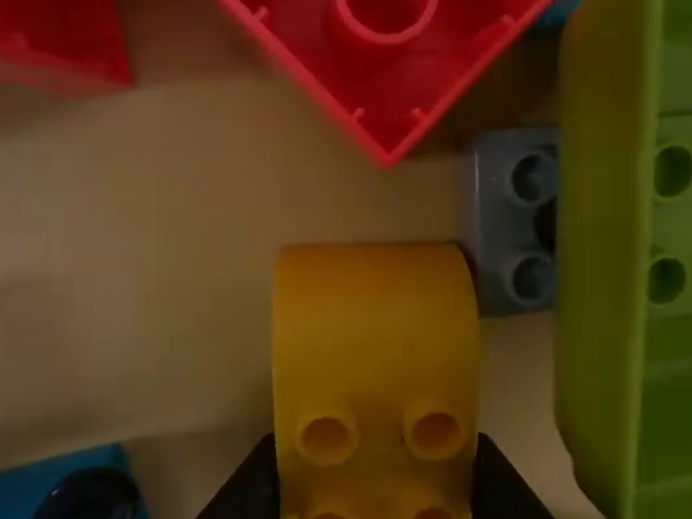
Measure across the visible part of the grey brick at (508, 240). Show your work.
Physical size ≈ 3.1 cm
Edge pixels: (506, 315), (511, 129)
Apparent size = √((511 − 506)² + (315 − 129)²) = 186 px
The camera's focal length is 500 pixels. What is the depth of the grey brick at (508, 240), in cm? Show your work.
Distance from the camera = focal length × physical size ÷ apparent size = 500 × 3.1 ÷ 186 = 8.3 cm
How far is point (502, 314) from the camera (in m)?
0.086
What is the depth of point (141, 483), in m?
0.098
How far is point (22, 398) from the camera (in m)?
0.091
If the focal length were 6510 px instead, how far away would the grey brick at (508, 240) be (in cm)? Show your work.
Distance from the camera = focal length × physical size ÷ apparent size = 6510 × 3.1 ÷ 186 = 108.5 cm
